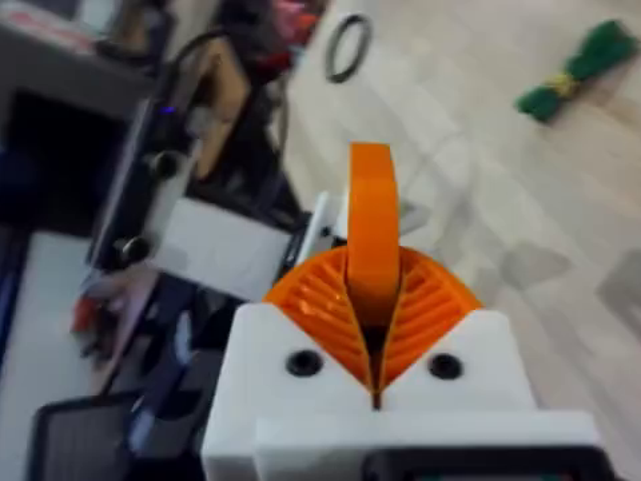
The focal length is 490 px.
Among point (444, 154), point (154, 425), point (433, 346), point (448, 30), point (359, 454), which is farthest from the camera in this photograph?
point (448, 30)

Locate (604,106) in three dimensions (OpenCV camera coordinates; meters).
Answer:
(0.234, -0.111, 0.382)

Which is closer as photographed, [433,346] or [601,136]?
[433,346]

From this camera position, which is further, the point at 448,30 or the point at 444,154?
the point at 448,30

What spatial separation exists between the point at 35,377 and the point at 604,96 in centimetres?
181.4

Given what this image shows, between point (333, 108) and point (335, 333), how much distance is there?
66.2 centimetres

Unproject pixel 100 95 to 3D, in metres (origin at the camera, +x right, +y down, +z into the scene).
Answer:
(-1.322, -0.881, 3.073)

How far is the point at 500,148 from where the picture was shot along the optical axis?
0.47 m

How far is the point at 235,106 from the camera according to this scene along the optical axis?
4.404ft

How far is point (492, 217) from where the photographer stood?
0.45m

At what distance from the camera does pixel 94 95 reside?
3073mm

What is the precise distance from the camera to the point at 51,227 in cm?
190.0

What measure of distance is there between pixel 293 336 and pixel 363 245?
1.57 inches

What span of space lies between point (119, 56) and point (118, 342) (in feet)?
6.22

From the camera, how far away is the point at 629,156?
35.5cm

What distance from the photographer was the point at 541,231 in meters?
0.41

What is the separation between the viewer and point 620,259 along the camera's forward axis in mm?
343
